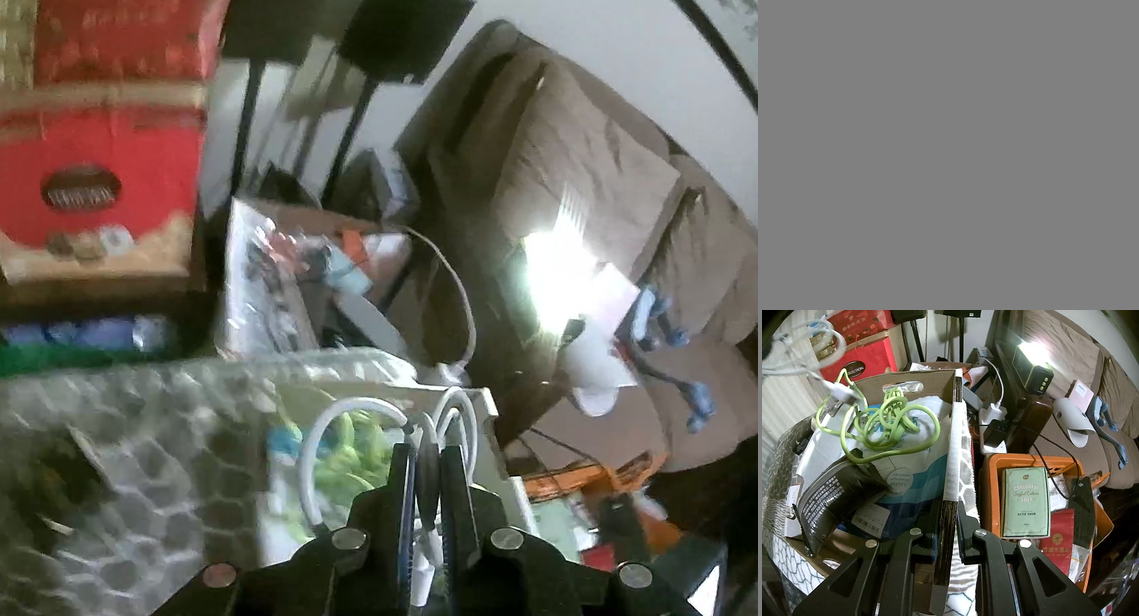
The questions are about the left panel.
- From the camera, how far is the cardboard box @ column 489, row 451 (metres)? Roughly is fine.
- I'd say 0.31 m.
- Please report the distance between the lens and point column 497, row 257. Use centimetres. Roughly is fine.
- The camera is 62 cm from point column 497, row 257.
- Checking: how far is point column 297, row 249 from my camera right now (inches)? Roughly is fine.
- I'd say 27 in.
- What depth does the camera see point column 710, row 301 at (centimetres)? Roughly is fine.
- The depth is 122 cm.
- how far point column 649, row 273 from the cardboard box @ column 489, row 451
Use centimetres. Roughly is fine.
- ~113 cm
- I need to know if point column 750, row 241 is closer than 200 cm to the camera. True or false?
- true
